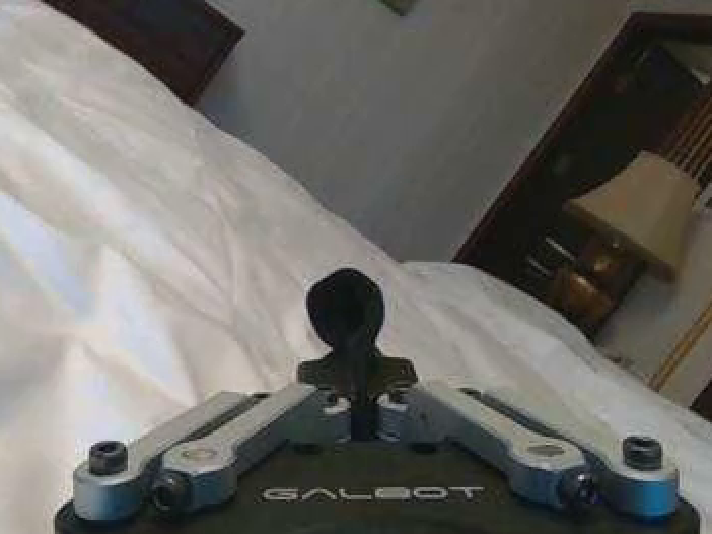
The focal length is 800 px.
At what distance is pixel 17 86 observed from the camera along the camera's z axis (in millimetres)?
652

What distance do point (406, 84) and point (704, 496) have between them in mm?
2885

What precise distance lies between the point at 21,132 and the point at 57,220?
0.396 feet

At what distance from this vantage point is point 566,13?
382.3cm

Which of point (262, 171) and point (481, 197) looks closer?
point (262, 171)

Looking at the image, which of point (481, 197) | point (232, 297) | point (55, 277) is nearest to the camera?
point (55, 277)

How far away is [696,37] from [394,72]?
1330mm

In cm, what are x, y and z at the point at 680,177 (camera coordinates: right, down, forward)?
(105.8, -29.6, 266.4)

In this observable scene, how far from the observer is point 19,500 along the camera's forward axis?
226mm

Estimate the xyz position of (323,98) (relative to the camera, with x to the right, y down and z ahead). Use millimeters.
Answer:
(-150, -775, 3628)

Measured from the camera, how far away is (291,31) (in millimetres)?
3485

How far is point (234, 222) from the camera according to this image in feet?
2.346

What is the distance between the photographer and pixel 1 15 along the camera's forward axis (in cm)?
113.9

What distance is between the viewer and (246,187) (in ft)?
3.323

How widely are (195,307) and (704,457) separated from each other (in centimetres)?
94.0

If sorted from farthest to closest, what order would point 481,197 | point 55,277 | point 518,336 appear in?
point 481,197, point 518,336, point 55,277

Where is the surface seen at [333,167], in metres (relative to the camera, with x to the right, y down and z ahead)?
(-0.107, -0.471, 3.748)

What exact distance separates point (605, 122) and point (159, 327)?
3.723 metres

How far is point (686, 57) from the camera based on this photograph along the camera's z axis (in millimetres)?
3640

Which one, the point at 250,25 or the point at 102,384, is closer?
the point at 102,384

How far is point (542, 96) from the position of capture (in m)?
3.926

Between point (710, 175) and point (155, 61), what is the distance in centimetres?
206.7

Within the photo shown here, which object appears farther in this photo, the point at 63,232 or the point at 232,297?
the point at 232,297
